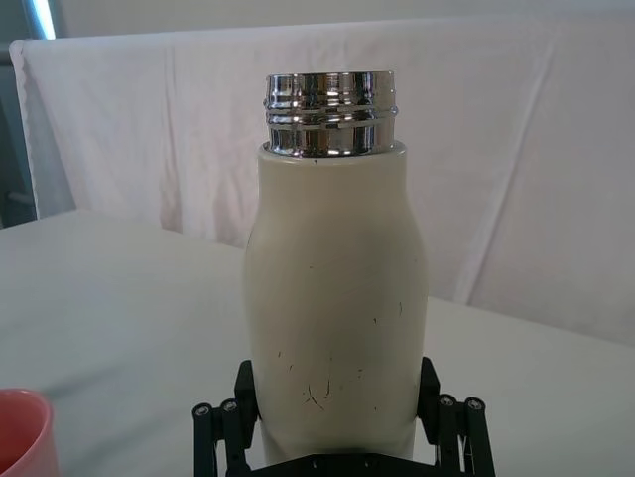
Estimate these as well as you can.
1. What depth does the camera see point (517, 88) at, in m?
Close to 0.406 m.
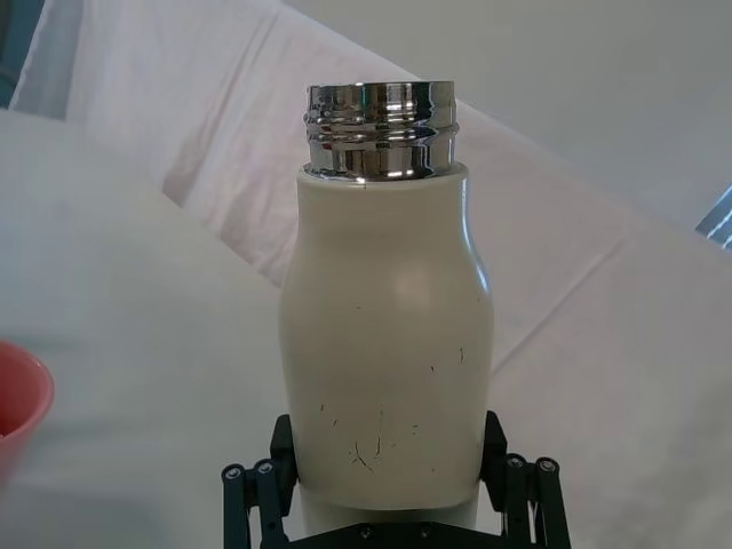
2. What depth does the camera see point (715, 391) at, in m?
Close to 0.446 m.
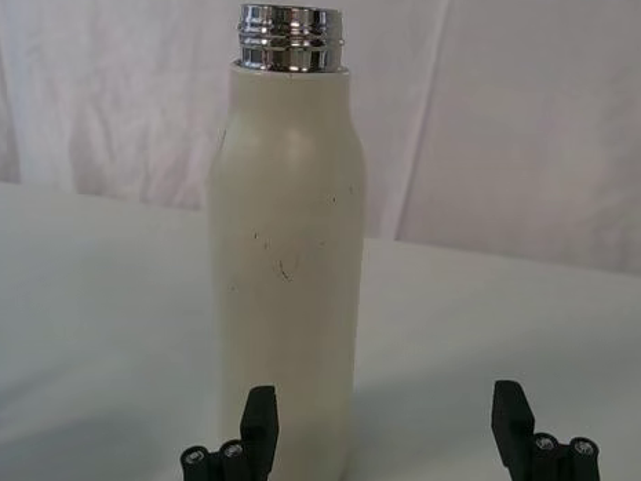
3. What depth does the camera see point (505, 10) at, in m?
Close to 0.501 m.
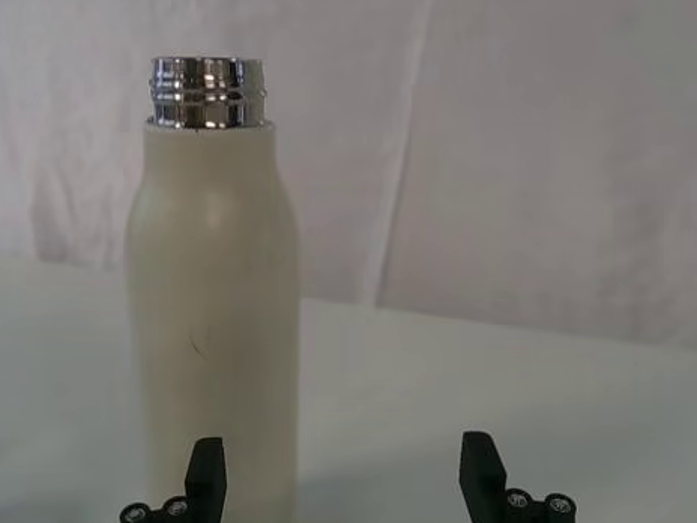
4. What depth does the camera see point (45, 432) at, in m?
Close to 0.361 m.
